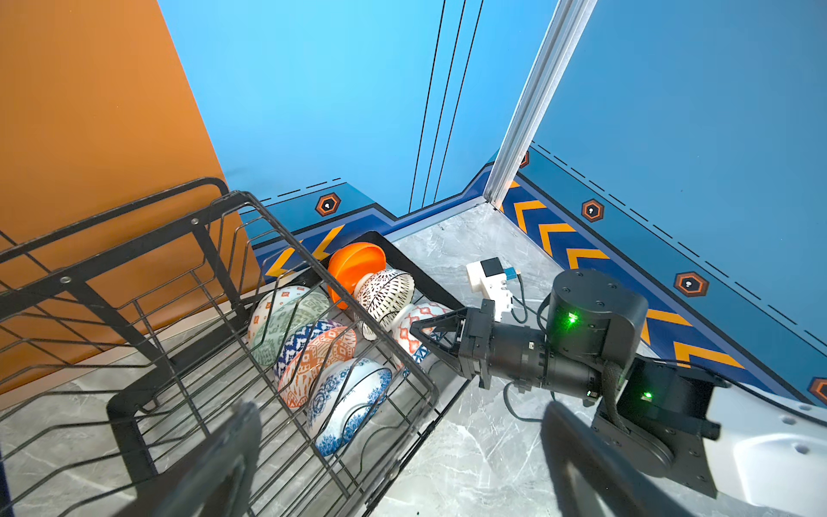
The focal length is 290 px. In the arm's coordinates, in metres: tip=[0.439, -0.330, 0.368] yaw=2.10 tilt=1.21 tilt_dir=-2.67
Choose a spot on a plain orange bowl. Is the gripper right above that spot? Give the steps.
Plain orange bowl: pixel (357, 261)
Spot straight below the gripper: (361, 507)
Gap right in the picture ≈ -0.033 m
Gap up in the picture ≈ 0.276 m
Picture right, in the arm's axes = (cos(yaw), sin(yaw)) = (cos(2.10), sin(2.10)) = (-0.505, 0.863)
Picture up, in the arm's axes = (-sin(yaw), cos(yaw)) = (-0.863, -0.505)
Move = gap right × picture right + gap up × picture up = -0.033 × (-0.505, 0.863) + 0.276 × (-0.863, -0.505) = (-0.222, -0.168) m
Goal = tip + move = (0.439, -0.330) + (-0.222, -0.168) = (0.217, -0.498) m
Distance to move = √((-0.222)² + (-0.168)²) = 0.278 m
Lined up (within 0.02 m)? 0.278 ≥ 0.02, so no
